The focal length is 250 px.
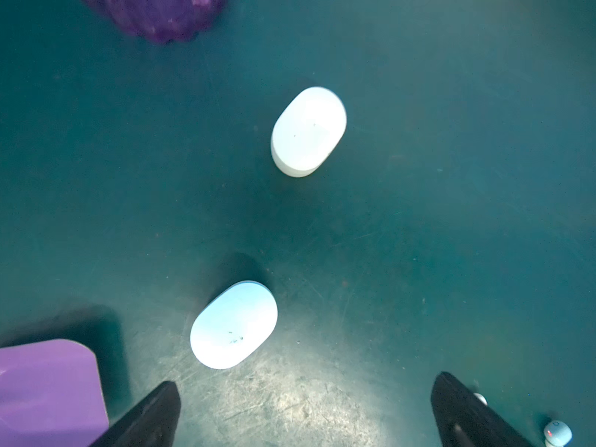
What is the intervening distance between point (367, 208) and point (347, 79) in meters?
0.100

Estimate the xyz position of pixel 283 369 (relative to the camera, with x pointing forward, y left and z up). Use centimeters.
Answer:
(18.3, 1.1, -10.4)

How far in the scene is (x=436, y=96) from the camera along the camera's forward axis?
0.227 m

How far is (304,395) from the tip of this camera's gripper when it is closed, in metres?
0.115

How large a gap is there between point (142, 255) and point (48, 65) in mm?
128

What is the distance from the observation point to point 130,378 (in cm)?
16.4

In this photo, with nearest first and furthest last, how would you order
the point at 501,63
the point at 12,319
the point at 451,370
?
1. the point at 12,319
2. the point at 451,370
3. the point at 501,63

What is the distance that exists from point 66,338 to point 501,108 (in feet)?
1.276

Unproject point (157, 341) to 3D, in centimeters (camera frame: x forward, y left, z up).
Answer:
(16.9, 9.7, -7.6)

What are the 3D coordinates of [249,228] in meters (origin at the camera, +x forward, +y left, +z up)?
(0.187, 0.036, -0.005)

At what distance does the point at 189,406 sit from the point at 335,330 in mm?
117

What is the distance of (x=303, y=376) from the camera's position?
18.6 cm

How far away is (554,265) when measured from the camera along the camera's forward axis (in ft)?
0.782

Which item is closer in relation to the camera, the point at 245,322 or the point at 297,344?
the point at 245,322

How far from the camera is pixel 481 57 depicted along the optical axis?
0.239 meters

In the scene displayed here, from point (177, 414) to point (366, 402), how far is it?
0.169 meters

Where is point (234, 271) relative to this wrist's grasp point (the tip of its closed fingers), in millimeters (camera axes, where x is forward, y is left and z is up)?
(91, 48, 24)

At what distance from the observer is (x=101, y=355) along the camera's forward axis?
16.2cm

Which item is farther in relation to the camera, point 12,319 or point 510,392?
point 510,392

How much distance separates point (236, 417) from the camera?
0.174 meters

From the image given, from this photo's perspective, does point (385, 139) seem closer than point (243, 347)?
No

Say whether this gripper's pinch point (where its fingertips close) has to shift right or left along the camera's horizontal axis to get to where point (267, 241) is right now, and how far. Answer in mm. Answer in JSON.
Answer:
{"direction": "left", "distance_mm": 24}

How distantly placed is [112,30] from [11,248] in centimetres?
14.8

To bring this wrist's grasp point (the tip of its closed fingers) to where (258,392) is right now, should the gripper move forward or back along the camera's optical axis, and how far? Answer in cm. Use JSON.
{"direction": "forward", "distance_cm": 8.7}

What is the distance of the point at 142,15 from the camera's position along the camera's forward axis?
163 mm

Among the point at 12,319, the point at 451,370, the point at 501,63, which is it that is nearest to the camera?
the point at 12,319

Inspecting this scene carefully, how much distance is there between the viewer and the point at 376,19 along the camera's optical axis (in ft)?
0.727
